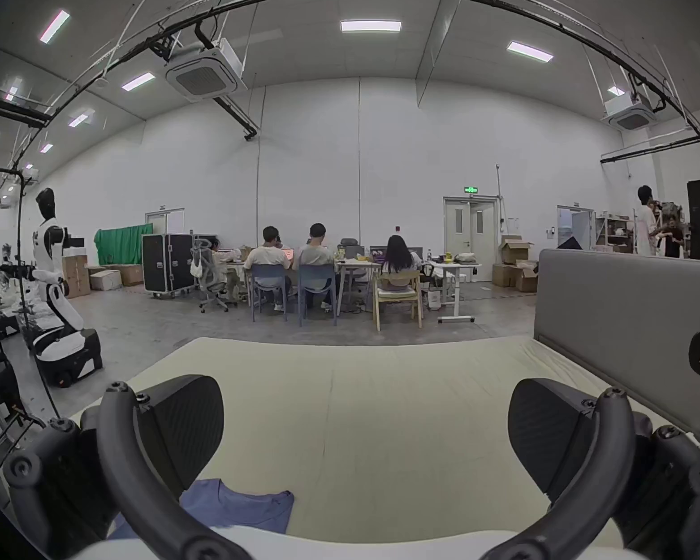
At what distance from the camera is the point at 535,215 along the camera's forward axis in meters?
5.704

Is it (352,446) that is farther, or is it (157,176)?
(157,176)

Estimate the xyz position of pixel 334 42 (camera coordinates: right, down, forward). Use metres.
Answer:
(-0.473, -5.165, 3.954)

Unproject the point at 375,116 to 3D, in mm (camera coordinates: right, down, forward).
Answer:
(589, -4125, 5557)

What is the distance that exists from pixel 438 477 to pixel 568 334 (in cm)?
96.7

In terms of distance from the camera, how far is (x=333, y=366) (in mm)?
1125

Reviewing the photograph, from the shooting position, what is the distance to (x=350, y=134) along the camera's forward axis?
5.664 meters

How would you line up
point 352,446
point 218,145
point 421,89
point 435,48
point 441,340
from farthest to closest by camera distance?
point 218,145
point 421,89
point 435,48
point 441,340
point 352,446

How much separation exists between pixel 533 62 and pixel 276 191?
7.449 metres

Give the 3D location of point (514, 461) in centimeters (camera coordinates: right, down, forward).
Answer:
(40.9, 48.8, 46.3)

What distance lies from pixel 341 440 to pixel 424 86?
6592 millimetres

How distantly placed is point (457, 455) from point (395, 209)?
19.166 ft

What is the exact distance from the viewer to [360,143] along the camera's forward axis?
5689 millimetres

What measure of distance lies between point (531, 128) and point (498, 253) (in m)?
4.054

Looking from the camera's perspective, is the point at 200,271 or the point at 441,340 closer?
the point at 441,340

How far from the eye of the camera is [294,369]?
1.100 m

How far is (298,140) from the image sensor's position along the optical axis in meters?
5.753

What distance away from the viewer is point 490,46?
3451 mm

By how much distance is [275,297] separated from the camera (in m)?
3.833

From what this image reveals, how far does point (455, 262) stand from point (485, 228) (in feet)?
11.971

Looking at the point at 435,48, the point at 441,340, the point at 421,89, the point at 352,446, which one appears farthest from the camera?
the point at 421,89

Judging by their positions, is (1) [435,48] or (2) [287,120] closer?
(1) [435,48]

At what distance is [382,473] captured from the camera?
0.518m
